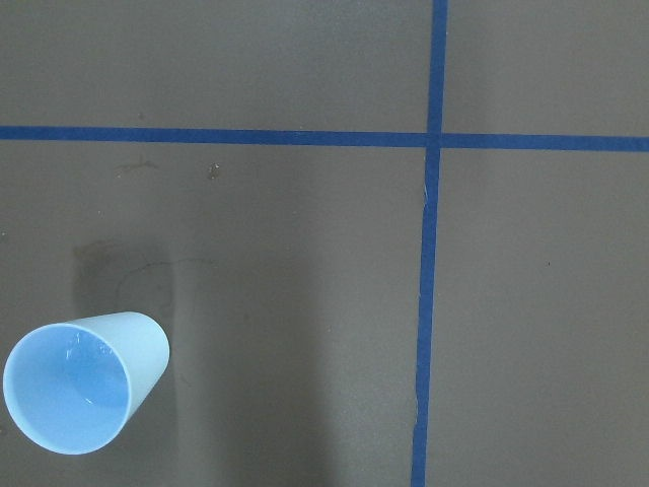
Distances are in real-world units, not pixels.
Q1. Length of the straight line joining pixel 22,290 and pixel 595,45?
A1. I get 17.6 inches.

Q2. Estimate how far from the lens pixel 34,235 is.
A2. Roughly 13.7 inches.

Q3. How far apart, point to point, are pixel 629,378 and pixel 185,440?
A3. That's roughly 12.8 inches.

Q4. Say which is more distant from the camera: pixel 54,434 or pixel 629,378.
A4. It's pixel 629,378.

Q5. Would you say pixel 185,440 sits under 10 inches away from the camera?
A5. No

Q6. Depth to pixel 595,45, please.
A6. I'd estimate 12.4 inches.

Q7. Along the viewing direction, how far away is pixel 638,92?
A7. Close to 12.4 inches.

